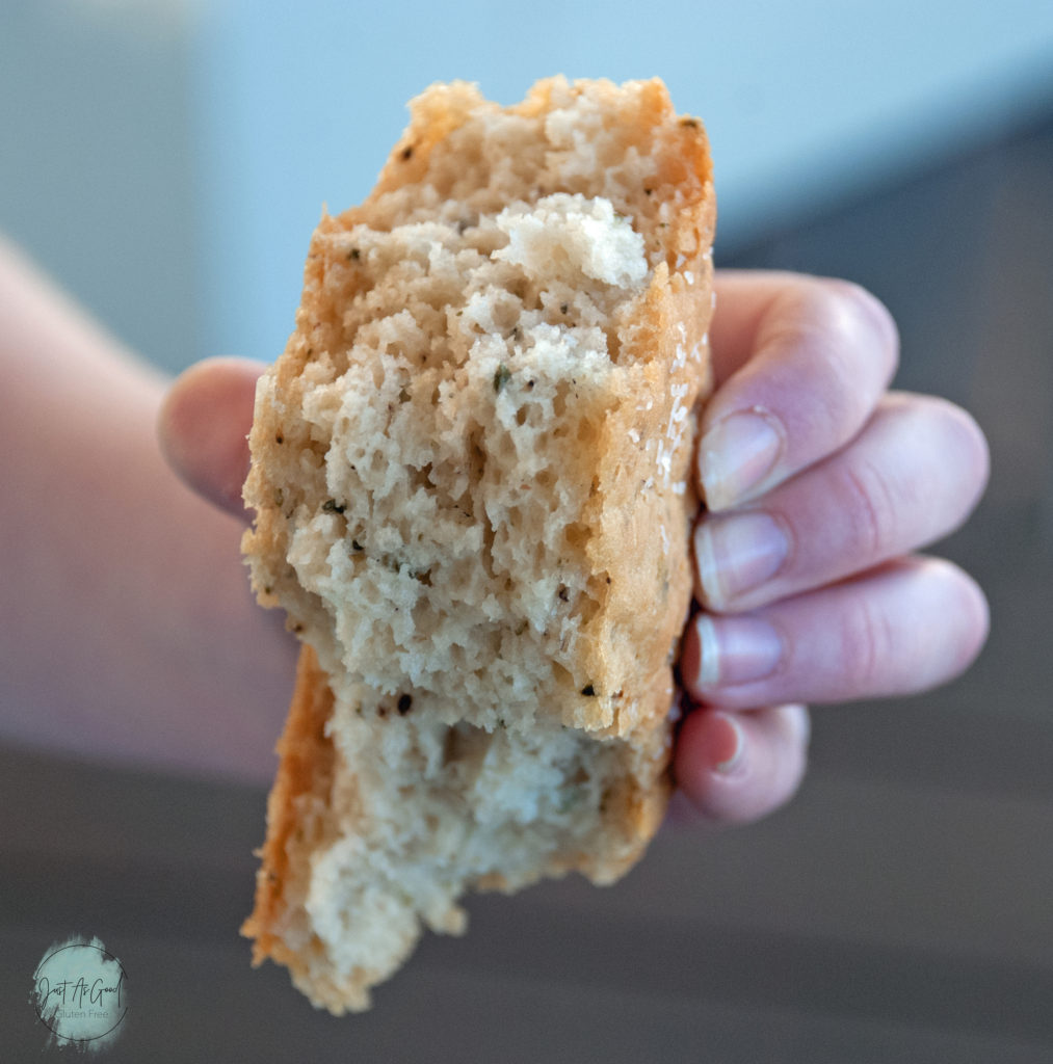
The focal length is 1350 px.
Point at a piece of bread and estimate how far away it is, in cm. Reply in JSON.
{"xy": [479, 519], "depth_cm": 15.2}
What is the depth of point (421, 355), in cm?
15.4
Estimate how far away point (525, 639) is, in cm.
15.4
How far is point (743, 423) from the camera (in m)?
0.192
